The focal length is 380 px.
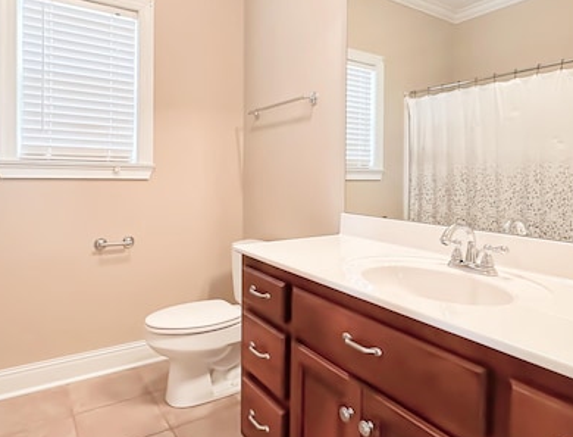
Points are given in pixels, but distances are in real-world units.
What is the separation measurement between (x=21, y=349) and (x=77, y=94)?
1370 mm

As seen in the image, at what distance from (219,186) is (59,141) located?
963 millimetres

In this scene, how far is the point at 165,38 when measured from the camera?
85.9 inches

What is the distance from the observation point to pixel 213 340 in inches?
71.3

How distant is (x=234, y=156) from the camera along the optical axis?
8.27ft

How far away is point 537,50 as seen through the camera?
45.6 inches

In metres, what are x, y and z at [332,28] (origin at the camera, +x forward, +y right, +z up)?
(1.79, 0.21, 0.91)

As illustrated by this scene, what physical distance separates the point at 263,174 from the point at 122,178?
0.83m

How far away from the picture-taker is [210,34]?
2.36m

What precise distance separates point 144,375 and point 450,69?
7.07 ft

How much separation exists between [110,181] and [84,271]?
0.52 meters

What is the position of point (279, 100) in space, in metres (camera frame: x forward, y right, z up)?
(2.17, -0.05, 0.69)

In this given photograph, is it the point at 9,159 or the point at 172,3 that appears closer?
the point at 9,159

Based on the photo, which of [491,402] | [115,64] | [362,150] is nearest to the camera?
[491,402]

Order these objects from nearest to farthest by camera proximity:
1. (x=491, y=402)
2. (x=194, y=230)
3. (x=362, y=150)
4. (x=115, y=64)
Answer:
(x=491, y=402), (x=362, y=150), (x=115, y=64), (x=194, y=230)

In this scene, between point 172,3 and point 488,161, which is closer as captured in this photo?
point 488,161

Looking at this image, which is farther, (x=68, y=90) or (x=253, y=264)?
(x=68, y=90)

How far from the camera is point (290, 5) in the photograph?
80.6 inches

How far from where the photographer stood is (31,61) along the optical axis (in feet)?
5.98

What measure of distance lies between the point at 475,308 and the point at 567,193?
1.79 ft

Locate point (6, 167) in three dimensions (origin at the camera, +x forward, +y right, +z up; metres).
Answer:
(1.79, -1.40, 0.26)

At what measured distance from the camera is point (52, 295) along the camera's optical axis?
198cm

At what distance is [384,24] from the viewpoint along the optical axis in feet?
5.25
